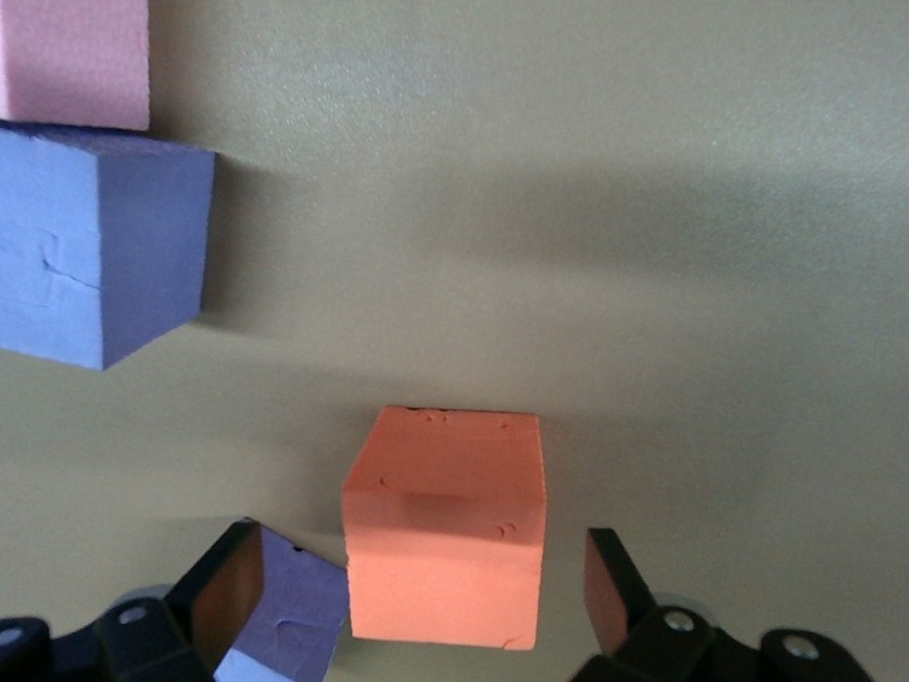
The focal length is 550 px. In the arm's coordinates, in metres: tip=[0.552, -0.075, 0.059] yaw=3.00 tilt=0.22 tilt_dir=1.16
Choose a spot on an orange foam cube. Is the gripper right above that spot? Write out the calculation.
Orange foam cube: at (448, 547)
Going straight down, the gripper lands at: (426, 541)
Gap right in the image ≈ 0.006 m
Gap up in the image ≈ -0.002 m
Image right, in the arm's axes = (cos(yaw), sin(yaw)) = (cos(3.00), sin(3.00)) = (-0.990, 0.141)
Image up, in the arm's axes = (-sin(yaw), cos(yaw)) = (-0.141, -0.990)
Move = gap right · image right + gap up · image up = 0.006 · (-0.990, 0.141) + (-0.002) · (-0.141, -0.990) = (-0.006, 0.003) m
Target = tip + move = (0.552, -0.075) + (-0.006, 0.003) = (0.546, -0.072) m
Distance to move = √((-0.006)² + 0.003²) = 0.007 m
Lined up (within 0.02 m)? 0.007 < 0.02, so yes
